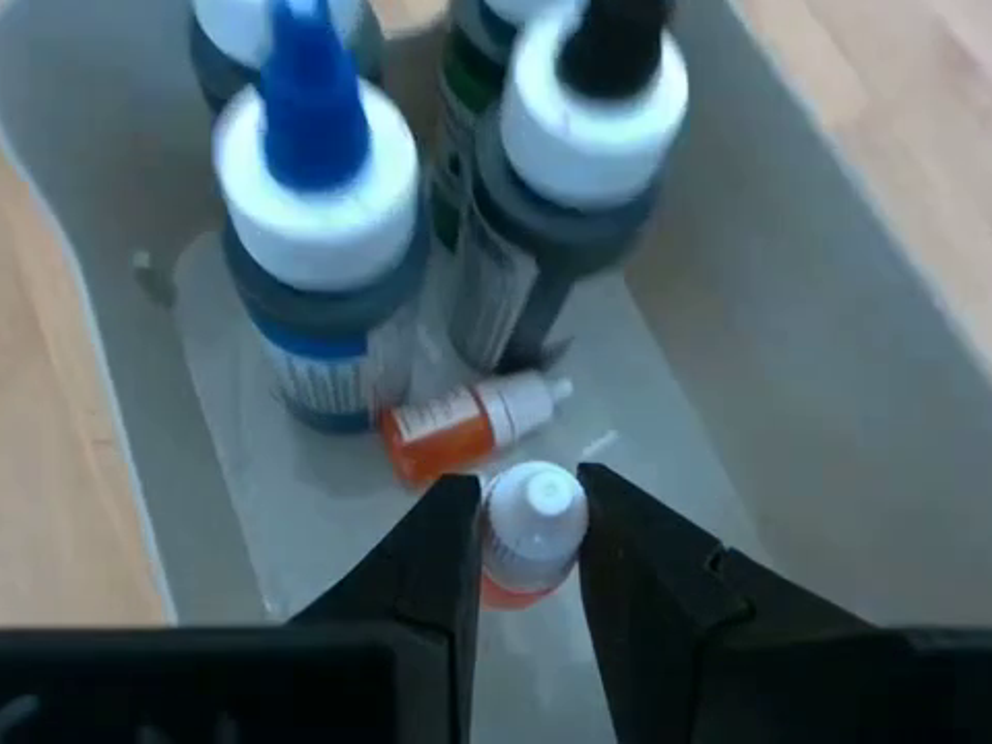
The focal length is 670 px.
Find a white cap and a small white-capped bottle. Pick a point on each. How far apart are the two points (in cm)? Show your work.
White cap: at (585, 145), depth: about 9.6 cm
Small white-capped bottle: at (534, 499), depth: about 9.0 cm
Offset across the image: about 5.0 cm
Depth offset = 9.6 - 9.0 = 0.6 cm
Total distance = sqrt(offset across the image^2 + depth offset^2) = sqrt(5.0^2 + 0.6^2) = 5.0 cm
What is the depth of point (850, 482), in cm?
15.1
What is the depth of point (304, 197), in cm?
9.0
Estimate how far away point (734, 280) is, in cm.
15.9
